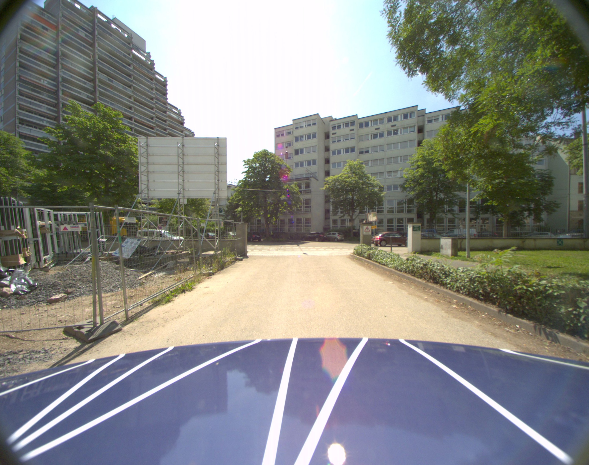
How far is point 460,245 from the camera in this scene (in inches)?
495

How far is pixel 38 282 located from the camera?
4.95 metres

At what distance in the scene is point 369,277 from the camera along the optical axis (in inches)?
278

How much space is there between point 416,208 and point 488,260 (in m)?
34.2

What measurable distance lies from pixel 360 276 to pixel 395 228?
127 feet

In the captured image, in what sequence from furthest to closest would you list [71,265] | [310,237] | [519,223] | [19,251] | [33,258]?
[519,223]
[310,237]
[71,265]
[33,258]
[19,251]

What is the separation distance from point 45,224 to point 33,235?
1161mm

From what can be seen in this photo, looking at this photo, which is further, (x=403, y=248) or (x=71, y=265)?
(x=403, y=248)

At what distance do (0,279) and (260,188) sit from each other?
85.1ft

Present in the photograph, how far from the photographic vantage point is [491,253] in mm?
12129

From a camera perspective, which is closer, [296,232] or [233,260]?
[233,260]

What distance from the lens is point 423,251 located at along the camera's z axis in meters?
12.5

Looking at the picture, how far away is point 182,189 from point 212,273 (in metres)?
6.46

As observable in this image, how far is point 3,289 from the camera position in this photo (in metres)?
4.51

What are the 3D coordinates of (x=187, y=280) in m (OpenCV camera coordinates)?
(-3.56, 1.50, 6.78)

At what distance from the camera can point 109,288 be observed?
6.08 m

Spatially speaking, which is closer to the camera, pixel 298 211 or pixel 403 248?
pixel 403 248

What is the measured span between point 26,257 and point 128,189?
9957 millimetres

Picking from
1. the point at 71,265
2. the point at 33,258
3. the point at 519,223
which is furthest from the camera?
the point at 519,223

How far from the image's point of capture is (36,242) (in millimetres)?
7616

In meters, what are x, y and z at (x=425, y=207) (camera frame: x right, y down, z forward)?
(22.49, -4.63, 35.72)

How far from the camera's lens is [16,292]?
4573mm

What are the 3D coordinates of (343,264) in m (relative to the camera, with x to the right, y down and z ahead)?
(2.27, 1.42, 9.83)
